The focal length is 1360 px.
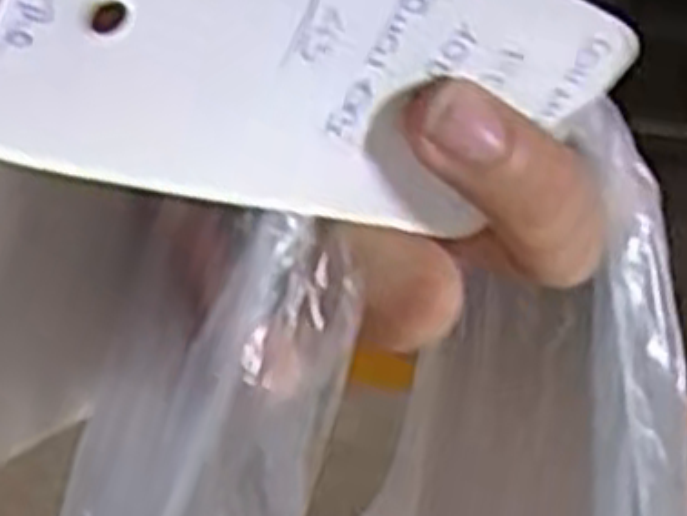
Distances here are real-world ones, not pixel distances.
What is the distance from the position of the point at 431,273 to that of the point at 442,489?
13.3cm

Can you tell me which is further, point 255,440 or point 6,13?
point 255,440

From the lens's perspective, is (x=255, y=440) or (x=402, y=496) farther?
(x=402, y=496)

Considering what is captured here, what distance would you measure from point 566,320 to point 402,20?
0.090 metres

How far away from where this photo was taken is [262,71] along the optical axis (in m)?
0.202

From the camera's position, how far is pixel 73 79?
0.187 meters

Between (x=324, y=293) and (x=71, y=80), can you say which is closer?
(x=71, y=80)

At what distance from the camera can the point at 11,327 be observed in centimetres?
25.7

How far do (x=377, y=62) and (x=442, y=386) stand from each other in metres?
0.130

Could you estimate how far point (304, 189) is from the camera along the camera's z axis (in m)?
0.219

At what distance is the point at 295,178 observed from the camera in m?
0.216

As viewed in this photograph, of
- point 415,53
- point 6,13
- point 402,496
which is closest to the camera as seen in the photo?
point 6,13

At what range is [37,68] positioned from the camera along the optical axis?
0.601 feet

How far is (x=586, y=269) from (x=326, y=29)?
0.072 meters

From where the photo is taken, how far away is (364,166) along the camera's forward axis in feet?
0.739

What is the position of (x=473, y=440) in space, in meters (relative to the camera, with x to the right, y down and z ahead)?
(0.031, 0.044, 0.330)

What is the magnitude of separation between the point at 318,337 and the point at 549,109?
5.5 cm

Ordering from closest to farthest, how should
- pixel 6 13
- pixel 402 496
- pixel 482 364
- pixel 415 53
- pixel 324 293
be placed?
pixel 6 13 → pixel 415 53 → pixel 324 293 → pixel 482 364 → pixel 402 496

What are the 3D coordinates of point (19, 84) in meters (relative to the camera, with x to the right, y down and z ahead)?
(-0.044, -0.023, 0.182)

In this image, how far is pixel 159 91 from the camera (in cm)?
19.5

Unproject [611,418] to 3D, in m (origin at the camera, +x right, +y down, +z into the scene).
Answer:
(0.058, 0.035, 0.294)

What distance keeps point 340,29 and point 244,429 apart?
79 mm

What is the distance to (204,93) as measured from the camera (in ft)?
0.652
